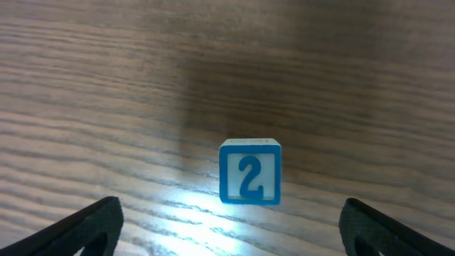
What two moves in the plane normal to the approach direction would put the TCP in line with the block, in mm? Number only. Use signs: + is right and down.
11, -13
What's the approach-axis offset to the block from the fingertips, in mm? Number only.
20
